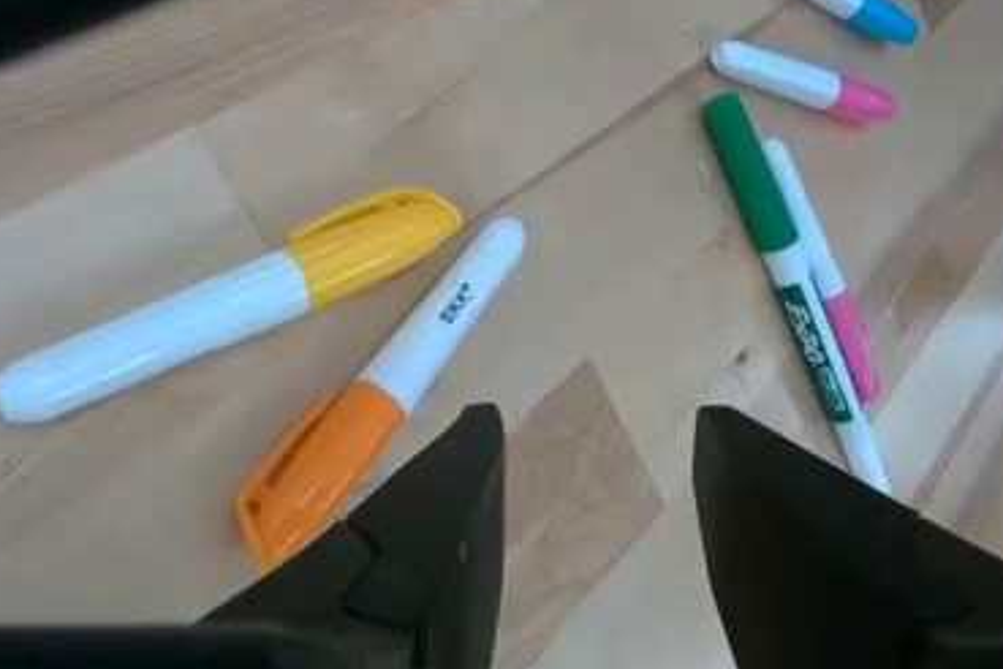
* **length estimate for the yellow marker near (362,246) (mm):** 88
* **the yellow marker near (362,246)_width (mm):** 12
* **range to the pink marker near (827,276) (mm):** 263
